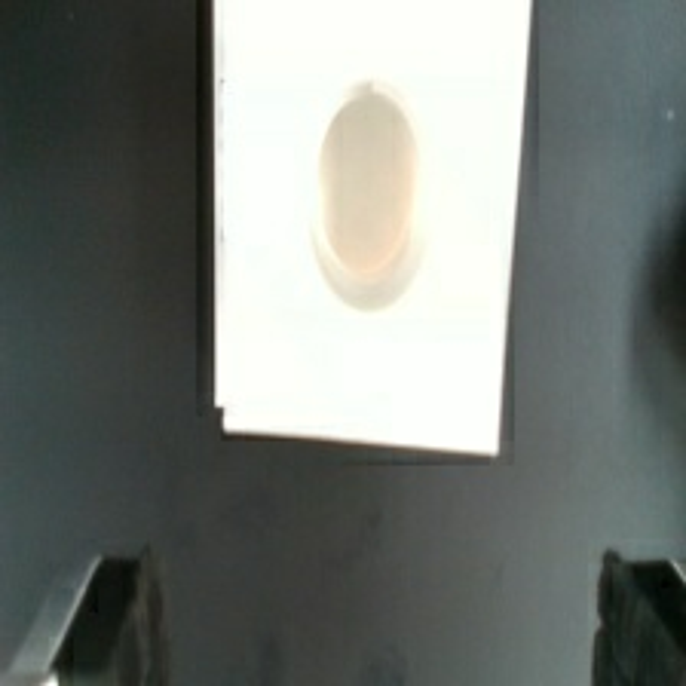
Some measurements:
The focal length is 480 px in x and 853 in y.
**Question:** Can you tell how far the rounded socket seen at 369,194 is from the camera?
**Answer:** 15.8 centimetres

**Question:** Looking at this photo, what's the depth of the point at 601,255?
**Answer:** 16.0 centimetres

**Question:** Depth of the point at 463,607 from the viewer?
**Answer:** 17.5 centimetres

